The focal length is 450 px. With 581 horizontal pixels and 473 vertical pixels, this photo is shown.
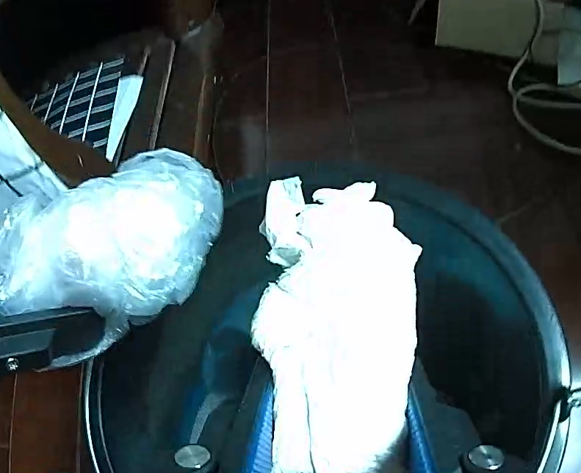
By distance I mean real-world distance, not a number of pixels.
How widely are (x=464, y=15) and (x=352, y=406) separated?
0.651 metres

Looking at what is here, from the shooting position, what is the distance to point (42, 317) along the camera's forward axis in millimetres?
120

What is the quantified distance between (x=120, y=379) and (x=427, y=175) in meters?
0.427

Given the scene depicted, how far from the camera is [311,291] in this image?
102 millimetres

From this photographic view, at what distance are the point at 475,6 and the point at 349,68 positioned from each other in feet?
0.716

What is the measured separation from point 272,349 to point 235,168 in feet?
1.718

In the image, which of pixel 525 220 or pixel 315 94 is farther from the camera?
pixel 315 94

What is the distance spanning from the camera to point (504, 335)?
0.676 feet

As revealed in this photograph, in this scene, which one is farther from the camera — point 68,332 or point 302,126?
point 302,126

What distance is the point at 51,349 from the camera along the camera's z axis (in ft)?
0.386

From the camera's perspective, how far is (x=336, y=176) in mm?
241

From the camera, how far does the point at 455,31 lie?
23.45 inches

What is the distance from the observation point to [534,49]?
55.8 cm

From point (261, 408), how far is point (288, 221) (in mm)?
48

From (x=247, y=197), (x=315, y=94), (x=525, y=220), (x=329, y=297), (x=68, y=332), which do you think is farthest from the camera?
(x=315, y=94)

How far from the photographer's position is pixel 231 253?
0.945 feet

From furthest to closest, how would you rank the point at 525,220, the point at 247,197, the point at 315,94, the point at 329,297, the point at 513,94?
the point at 315,94 → the point at 513,94 → the point at 525,220 → the point at 247,197 → the point at 329,297

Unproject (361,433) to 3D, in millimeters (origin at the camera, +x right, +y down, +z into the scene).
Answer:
(14, 40, 85)

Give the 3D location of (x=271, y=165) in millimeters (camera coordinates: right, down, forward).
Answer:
(-26, -94, 592)

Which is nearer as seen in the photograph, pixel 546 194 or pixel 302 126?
pixel 546 194

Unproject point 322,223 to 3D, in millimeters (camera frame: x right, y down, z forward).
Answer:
(8, -3, 112)

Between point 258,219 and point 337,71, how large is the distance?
0.470 meters

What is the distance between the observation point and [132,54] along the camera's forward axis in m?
0.661
